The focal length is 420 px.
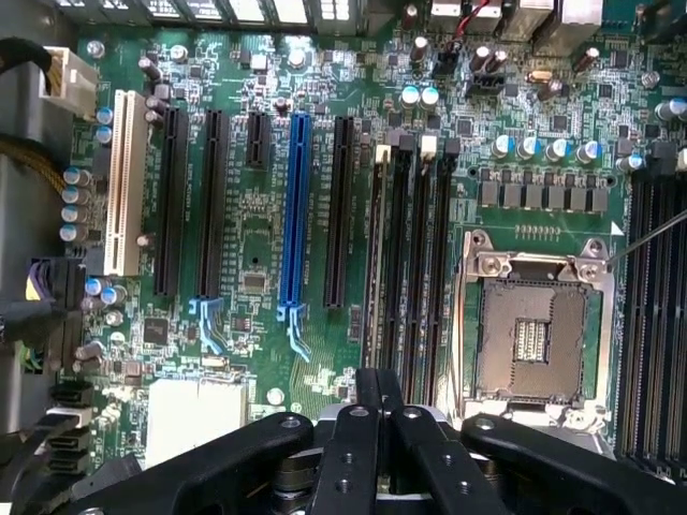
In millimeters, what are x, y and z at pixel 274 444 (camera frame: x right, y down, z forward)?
(-16, 41, 95)

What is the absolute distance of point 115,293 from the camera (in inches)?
7.85

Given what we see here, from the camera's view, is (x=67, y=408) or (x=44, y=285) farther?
(x=67, y=408)

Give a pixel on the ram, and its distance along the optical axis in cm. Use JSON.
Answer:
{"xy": [377, 268], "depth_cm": 20.3}

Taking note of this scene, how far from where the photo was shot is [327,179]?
0.675ft

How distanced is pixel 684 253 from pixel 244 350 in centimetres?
21.7

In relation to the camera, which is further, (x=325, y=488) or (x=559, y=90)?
(x=559, y=90)

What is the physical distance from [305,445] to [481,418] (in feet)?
0.149

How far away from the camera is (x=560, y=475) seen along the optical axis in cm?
8.6

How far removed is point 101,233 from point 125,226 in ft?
0.080

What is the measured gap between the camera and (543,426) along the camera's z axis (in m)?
0.198

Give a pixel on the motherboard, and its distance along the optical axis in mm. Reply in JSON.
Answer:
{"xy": [246, 235], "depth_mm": 207}

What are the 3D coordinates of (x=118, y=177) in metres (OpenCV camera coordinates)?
(-0.103, -0.039, 0.193)

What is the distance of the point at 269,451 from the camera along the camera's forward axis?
9.5 cm

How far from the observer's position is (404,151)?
18.7 centimetres

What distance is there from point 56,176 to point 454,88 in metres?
0.198

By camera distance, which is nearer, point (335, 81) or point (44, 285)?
point (44, 285)

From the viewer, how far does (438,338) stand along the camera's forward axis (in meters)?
0.202

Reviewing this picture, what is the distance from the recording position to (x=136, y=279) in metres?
0.208
